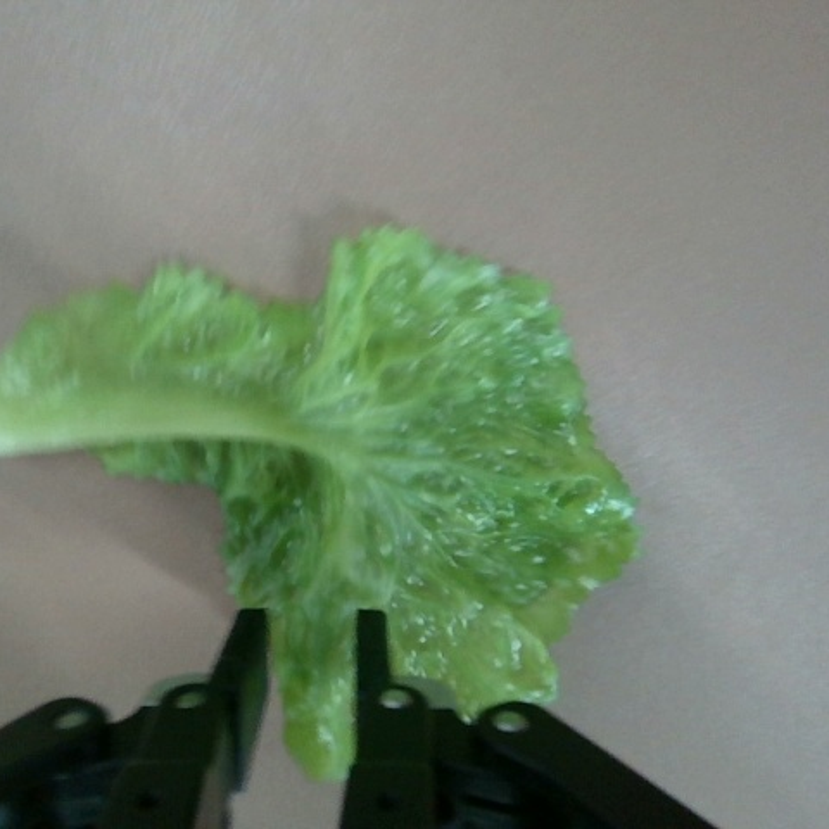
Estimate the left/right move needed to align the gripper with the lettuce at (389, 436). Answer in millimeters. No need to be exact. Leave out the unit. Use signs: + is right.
20

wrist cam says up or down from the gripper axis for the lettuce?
up

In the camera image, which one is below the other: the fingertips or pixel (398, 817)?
pixel (398, 817)

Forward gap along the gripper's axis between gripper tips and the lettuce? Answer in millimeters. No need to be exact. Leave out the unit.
7

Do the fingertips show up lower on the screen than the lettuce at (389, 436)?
yes

